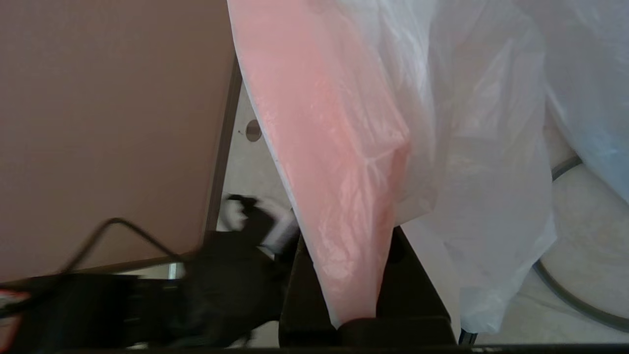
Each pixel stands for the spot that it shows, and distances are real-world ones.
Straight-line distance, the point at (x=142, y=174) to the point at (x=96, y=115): 16 centimeters.
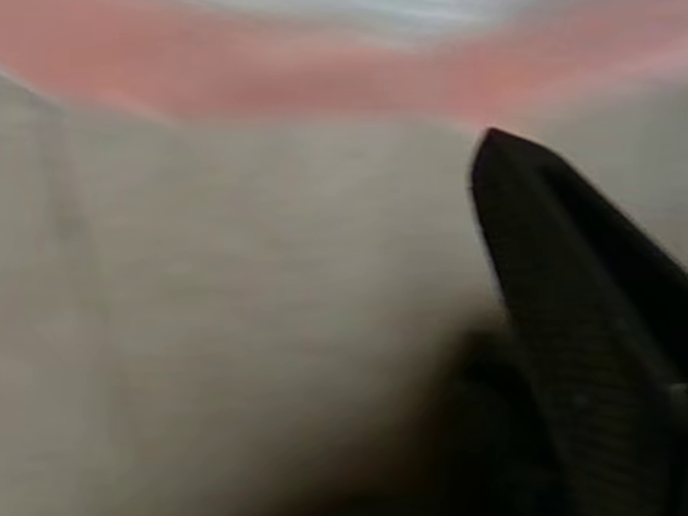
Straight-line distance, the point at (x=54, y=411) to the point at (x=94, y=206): 12 centimeters.
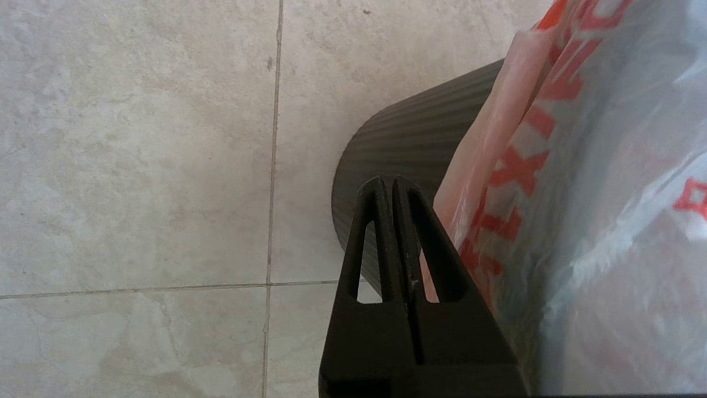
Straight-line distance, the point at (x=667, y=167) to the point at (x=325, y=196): 29 centimeters.
